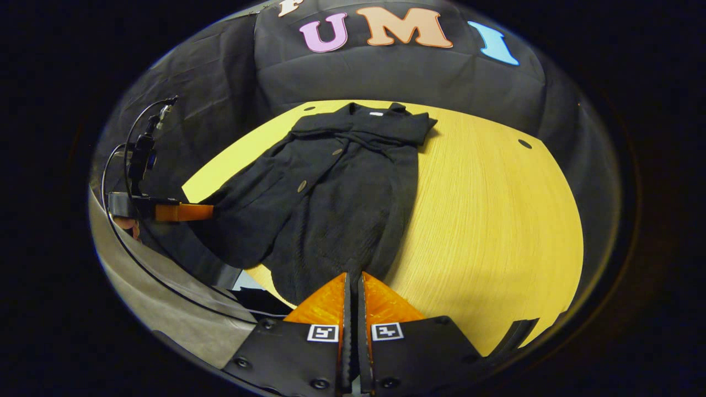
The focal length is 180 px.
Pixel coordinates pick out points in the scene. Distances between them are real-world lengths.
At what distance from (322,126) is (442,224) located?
381 millimetres

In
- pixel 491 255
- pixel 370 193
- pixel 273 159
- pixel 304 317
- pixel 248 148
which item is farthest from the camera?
pixel 248 148

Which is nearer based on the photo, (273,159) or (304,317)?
(304,317)

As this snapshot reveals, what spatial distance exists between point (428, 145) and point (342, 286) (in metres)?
0.378

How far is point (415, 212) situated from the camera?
247mm

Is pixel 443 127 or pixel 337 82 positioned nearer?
pixel 443 127

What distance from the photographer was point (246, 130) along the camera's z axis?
1000 millimetres

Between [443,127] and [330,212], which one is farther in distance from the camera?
[443,127]

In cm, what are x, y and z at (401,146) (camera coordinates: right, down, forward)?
(10.7, -15.8, 33.5)

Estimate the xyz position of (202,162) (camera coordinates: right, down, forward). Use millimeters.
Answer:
(-882, -366, 789)

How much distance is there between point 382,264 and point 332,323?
13.2cm

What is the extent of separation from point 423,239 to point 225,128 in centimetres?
128.3

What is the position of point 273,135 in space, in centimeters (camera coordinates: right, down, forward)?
(-25.5, -30.8, 52.7)

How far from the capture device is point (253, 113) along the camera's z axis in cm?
95.5

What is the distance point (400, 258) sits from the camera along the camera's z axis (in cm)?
20.8

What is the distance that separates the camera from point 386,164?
1.026 ft

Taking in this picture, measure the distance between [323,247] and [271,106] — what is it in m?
1.189

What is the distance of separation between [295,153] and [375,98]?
0.548 m

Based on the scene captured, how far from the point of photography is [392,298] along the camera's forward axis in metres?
0.098

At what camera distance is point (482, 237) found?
0.202m

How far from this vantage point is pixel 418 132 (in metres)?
0.334

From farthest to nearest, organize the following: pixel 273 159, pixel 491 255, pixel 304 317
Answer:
1. pixel 273 159
2. pixel 491 255
3. pixel 304 317

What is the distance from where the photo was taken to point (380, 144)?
34.4cm
